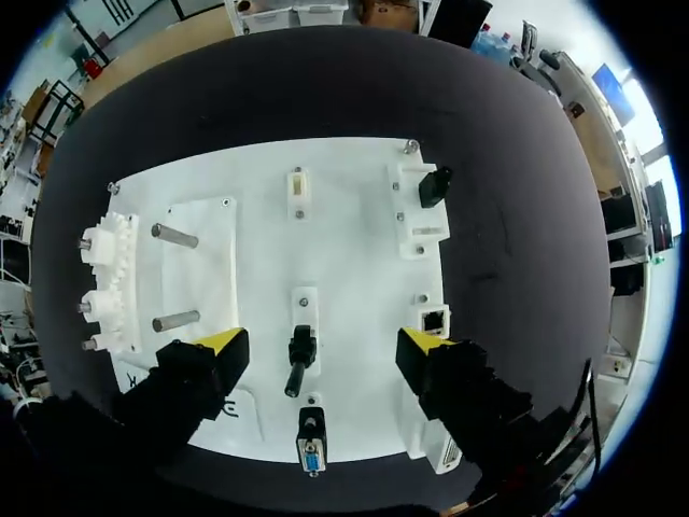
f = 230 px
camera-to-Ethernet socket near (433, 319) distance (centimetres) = 12
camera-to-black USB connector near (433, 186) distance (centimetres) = 11
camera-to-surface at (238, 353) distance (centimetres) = 9
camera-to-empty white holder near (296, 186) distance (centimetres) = 14
